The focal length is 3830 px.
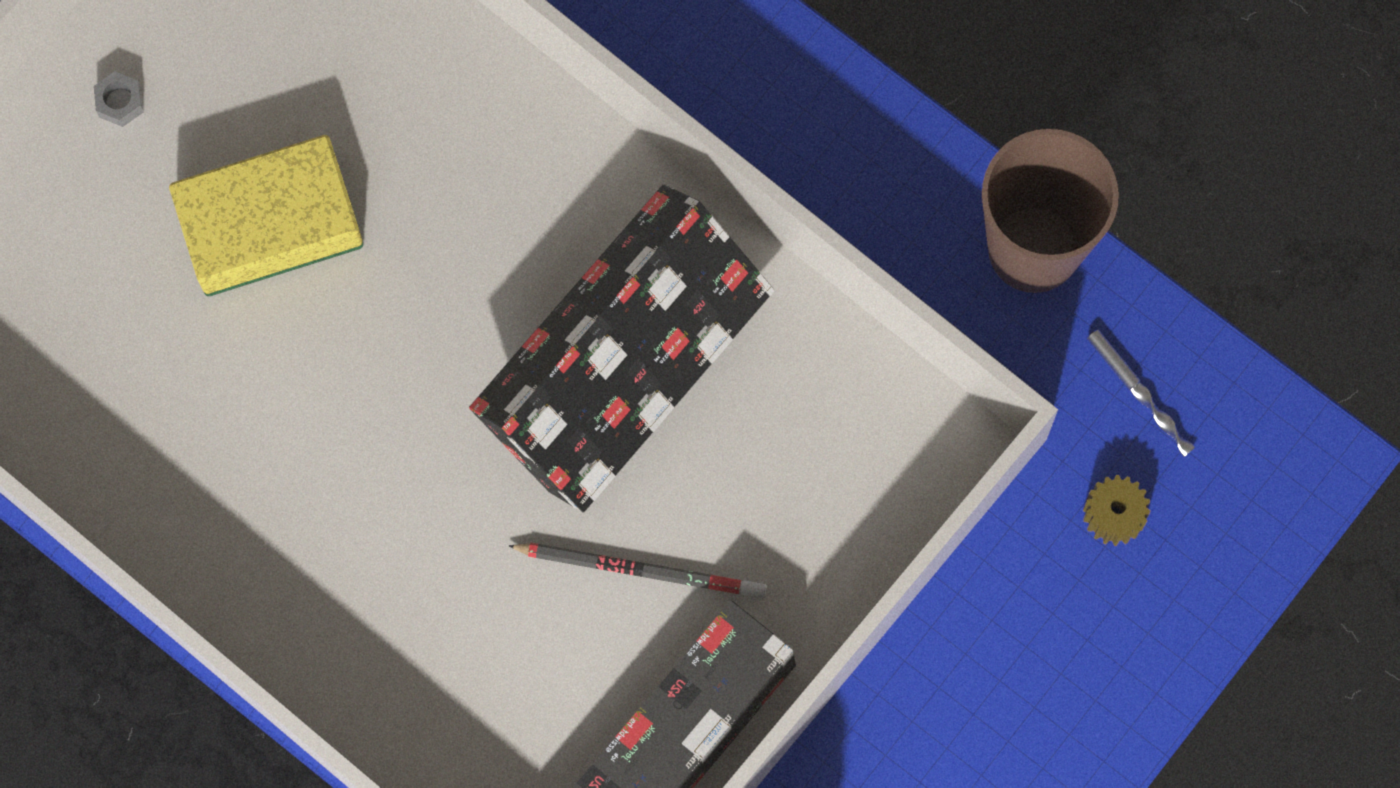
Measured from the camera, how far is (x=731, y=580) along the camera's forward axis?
2.131m

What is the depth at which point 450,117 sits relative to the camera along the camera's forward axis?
2.202 m

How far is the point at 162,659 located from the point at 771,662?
105.0 centimetres

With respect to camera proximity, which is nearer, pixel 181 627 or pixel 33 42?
pixel 181 627

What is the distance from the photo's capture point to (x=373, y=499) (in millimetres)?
2150

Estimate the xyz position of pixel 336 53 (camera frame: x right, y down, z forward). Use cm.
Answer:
(-21.0, -19.6, 221.1)

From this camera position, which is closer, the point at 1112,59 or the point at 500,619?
the point at 500,619

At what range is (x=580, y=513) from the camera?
214.8cm

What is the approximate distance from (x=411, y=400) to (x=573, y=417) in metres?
0.114

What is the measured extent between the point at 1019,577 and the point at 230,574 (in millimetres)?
441

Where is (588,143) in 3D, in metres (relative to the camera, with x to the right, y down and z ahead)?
(-0.064, -0.144, 2.198)

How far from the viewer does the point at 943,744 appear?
6.955 ft

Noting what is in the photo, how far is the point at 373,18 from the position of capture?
87.23 inches

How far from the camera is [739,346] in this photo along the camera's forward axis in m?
2.170

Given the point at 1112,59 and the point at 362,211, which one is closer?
the point at 362,211

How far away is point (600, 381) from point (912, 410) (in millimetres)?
185

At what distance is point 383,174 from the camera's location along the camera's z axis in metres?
2.194
